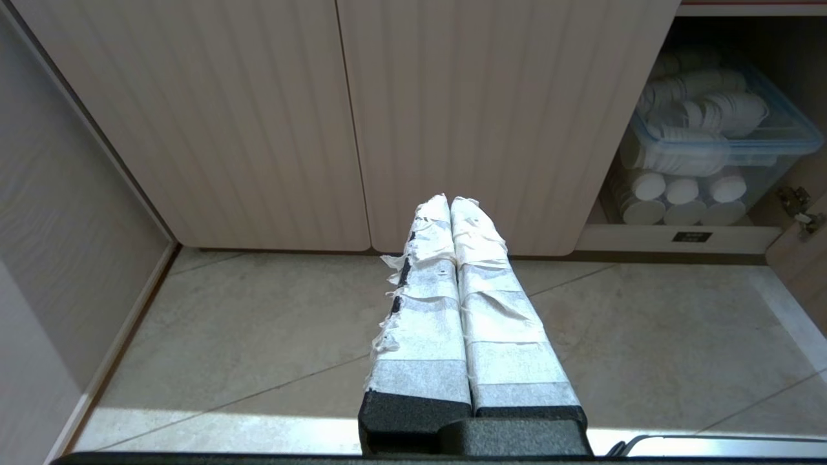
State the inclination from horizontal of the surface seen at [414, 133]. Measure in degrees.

89°

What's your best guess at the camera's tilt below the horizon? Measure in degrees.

48°

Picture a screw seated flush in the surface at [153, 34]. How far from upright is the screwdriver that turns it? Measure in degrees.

90°

